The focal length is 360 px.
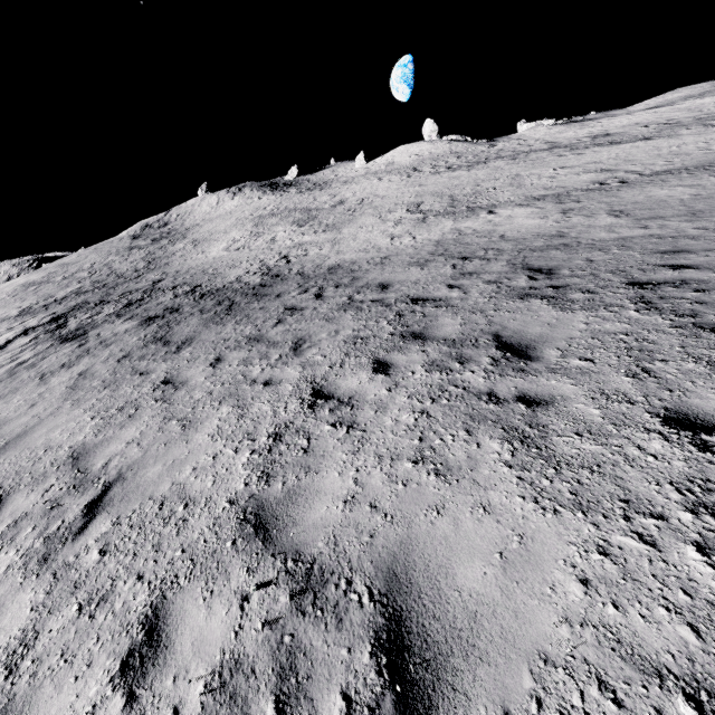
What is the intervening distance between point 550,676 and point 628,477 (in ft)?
5.35

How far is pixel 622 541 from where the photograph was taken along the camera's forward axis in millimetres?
2414

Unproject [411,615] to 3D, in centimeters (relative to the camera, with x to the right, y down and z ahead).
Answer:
(36, 170, 236)

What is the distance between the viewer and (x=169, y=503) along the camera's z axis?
13.2ft

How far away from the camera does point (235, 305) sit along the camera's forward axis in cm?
1279

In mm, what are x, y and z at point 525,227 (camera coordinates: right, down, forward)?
(6379, -4938, 13562)

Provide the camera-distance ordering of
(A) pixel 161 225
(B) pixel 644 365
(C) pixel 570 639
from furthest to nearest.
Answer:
(A) pixel 161 225 > (B) pixel 644 365 > (C) pixel 570 639

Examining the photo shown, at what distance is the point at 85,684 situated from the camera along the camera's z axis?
254 cm

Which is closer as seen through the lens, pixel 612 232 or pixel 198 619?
pixel 198 619

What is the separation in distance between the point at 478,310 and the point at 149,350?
29.1 feet

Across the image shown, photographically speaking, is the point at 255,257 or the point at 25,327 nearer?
the point at 25,327

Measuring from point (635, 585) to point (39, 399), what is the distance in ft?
37.5

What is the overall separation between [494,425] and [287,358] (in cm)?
437

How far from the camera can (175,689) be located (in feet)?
7.71

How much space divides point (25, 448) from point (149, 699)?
6216mm

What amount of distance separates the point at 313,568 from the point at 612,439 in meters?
2.84

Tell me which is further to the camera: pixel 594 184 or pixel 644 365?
pixel 594 184

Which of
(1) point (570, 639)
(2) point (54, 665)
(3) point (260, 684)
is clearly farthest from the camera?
(2) point (54, 665)

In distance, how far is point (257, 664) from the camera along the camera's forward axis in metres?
2.35

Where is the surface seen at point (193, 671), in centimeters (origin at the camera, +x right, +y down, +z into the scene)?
(-111, 212, 241)

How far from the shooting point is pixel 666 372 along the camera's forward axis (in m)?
3.86

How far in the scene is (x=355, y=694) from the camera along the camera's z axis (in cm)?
208

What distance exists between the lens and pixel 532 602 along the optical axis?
224 cm
